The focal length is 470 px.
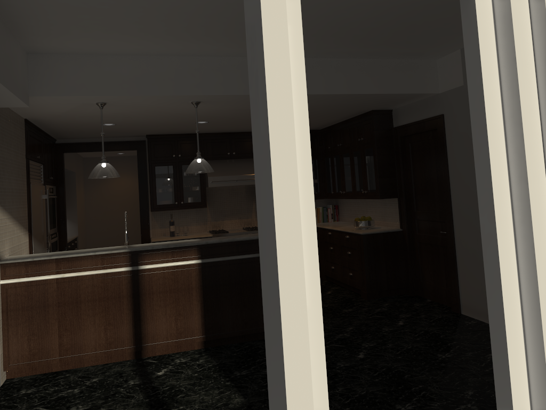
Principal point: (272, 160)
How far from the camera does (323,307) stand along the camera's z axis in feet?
20.1

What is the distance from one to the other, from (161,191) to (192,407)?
14.9 ft

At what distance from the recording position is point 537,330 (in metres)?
1.29

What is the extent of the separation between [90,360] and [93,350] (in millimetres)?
137

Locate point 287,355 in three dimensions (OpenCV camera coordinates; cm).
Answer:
(3, 44, 106)

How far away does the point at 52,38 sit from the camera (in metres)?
4.07

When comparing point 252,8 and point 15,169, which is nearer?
point 252,8

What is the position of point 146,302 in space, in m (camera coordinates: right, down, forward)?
(-1.24, 1.40, 4.64)

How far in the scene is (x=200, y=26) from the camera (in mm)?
4011

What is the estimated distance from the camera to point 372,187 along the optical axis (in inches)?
266

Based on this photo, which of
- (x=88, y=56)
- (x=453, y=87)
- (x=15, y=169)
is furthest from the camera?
(x=453, y=87)

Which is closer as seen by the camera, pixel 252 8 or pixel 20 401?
pixel 252 8

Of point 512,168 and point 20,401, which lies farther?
point 20,401

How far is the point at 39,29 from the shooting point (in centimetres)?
384

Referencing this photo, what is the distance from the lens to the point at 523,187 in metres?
1.31

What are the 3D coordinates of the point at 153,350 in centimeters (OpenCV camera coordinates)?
(-119, 189, 469)

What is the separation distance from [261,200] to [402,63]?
479 centimetres

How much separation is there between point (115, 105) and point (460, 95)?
3.83 m

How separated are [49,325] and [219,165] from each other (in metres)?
3.96

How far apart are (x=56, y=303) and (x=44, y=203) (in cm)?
243

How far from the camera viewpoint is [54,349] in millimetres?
4387

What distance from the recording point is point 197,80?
4.86 metres

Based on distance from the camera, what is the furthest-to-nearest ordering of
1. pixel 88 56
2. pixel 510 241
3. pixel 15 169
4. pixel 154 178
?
pixel 154 178
pixel 15 169
pixel 88 56
pixel 510 241
